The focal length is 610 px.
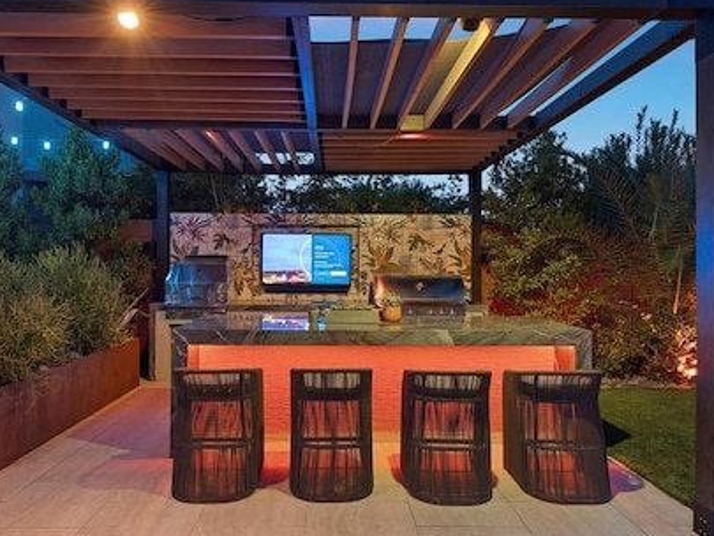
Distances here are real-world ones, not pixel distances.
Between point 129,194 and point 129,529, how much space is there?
596 cm

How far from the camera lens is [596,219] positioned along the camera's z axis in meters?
8.01

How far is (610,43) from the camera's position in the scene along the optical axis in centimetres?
377

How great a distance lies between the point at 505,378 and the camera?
417 cm

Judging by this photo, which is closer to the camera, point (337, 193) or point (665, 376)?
point (665, 376)

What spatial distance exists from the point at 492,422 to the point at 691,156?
4.41 meters

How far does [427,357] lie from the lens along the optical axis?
15.8 feet

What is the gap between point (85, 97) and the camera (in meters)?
4.95

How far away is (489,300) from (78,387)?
17.4 ft

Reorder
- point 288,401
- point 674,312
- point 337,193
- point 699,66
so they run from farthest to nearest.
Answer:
point 337,193 > point 674,312 > point 288,401 > point 699,66

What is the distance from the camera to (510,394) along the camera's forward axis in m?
4.06

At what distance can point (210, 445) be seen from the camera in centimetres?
362

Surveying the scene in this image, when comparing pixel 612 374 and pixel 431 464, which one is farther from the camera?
pixel 612 374

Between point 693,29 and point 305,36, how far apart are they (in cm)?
208

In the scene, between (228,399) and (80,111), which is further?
(80,111)

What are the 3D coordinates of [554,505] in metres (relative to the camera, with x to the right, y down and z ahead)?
(1.16, 1.40, 3.68)

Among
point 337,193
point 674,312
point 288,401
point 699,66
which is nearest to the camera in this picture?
point 699,66

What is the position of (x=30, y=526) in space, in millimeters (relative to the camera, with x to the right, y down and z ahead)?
(-1757, 1389, 3243)

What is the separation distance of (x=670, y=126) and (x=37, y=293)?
24.3 ft

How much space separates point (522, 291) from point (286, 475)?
483 centimetres

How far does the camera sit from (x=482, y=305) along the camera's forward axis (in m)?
7.85

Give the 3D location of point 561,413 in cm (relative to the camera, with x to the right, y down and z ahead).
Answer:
(123, 88, 378)

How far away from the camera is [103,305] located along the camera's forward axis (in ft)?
20.5
